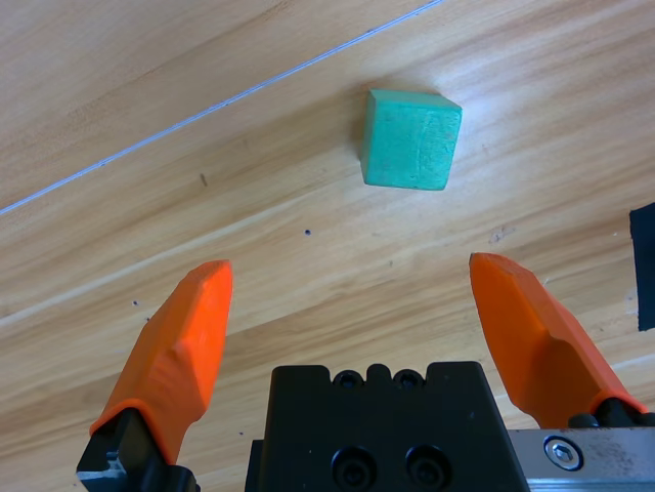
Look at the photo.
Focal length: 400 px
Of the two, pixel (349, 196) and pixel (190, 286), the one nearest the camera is pixel (190, 286).
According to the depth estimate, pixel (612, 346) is 29.8 centimetres from the camera.
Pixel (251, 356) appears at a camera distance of 30.8 centimetres.
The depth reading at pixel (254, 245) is 26.2 centimetres.
